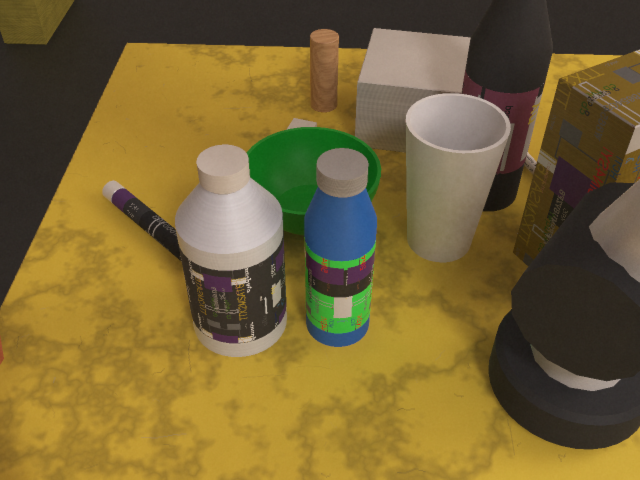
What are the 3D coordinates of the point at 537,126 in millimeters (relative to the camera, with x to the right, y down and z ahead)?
(209, -109, 694)

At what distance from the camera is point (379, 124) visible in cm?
64.7

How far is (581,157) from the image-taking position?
46.8 centimetres

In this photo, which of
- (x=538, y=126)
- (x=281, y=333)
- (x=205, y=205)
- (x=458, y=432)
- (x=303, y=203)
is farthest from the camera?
(x=538, y=126)

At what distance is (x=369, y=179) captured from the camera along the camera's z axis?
23.27 inches

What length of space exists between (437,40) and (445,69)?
5.1 centimetres

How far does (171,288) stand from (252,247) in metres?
0.14

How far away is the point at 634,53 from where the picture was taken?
48.2 cm

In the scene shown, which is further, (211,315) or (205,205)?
(211,315)

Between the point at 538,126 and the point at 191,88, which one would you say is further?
the point at 191,88

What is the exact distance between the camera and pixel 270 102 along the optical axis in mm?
722

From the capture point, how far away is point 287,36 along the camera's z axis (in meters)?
2.33

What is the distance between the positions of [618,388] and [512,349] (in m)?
0.07

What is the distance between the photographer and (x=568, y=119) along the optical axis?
46.6 cm

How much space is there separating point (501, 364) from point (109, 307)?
0.916 ft

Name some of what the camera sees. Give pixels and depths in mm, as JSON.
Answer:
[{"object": "cylinder", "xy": [324, 70], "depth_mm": 677}, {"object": "bottle", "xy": [339, 250], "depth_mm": 437}]

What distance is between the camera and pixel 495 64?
514 mm

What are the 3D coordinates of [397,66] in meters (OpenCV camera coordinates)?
(0.068, -0.153, 0.639)
